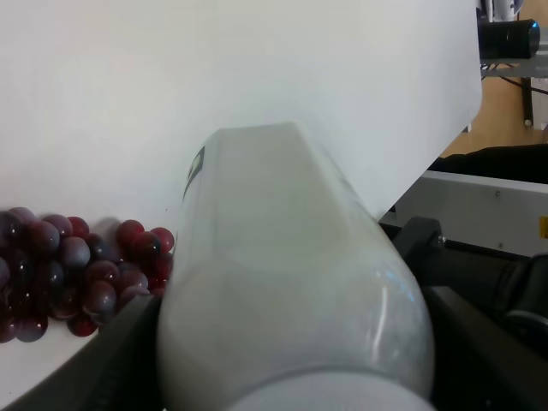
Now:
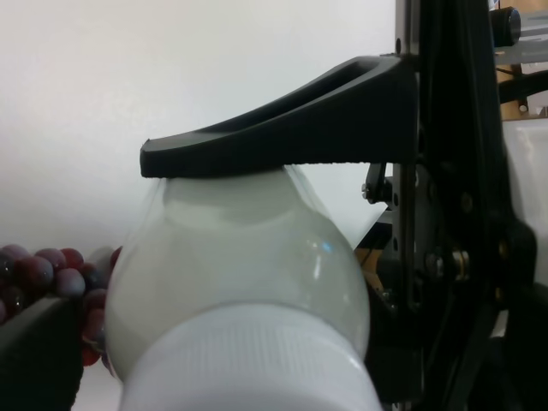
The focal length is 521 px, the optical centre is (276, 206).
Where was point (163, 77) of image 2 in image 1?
[186, 52]
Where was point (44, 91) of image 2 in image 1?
[65, 53]
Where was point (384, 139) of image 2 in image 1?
moved
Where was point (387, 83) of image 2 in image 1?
moved
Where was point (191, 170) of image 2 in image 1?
moved
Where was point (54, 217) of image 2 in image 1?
[63, 183]
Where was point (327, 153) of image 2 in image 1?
moved
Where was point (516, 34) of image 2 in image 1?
[534, 48]
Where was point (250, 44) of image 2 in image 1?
[275, 28]
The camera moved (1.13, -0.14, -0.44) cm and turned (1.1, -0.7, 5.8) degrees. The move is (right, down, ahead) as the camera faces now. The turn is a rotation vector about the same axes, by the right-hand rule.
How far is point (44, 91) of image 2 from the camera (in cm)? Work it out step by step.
Match in image 1: (65, 53)
Lens distortion: small
Corrected for the turn = (65, 53) rotated by (-1.1, 0.7, -5.8) degrees = (60, 86)
Disparity in x = 60 - 44 = 16 px
Pixels from centre = 60 - 276 = -216 px
Depth = (focal length * move right - pixels from centre * move ahead) / disparity = (521 * 1.13 - (-216) * (-0.44)) / 16 = (588.73 - 95.04) / 16 = 493.69 / 16 = 30.9 cm
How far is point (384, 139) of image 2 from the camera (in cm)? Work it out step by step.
Match in image 1: it moved, so can't triangulate
Depth ~ 13.4 cm
